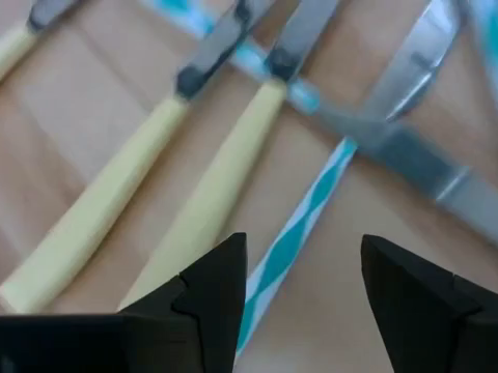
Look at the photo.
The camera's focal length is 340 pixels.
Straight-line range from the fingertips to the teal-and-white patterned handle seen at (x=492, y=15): 12.1 cm.
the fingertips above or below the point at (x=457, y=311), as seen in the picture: Above.
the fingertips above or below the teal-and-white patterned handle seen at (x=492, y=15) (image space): Below.
